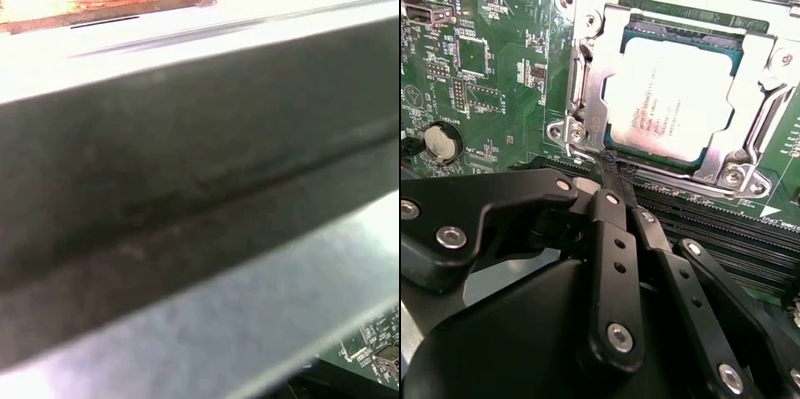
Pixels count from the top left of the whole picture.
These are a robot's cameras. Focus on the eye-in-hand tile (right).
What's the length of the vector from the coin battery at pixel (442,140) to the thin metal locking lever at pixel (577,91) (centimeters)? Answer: 8.6 centimeters.
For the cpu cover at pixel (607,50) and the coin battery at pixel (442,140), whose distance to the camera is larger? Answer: The coin battery.
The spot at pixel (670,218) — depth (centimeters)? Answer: 16.3 centimeters.
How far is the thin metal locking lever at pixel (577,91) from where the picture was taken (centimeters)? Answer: 13.8 centimeters.
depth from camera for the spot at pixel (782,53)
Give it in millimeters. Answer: 112 millimeters.
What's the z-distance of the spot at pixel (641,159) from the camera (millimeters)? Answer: 147 millimeters.
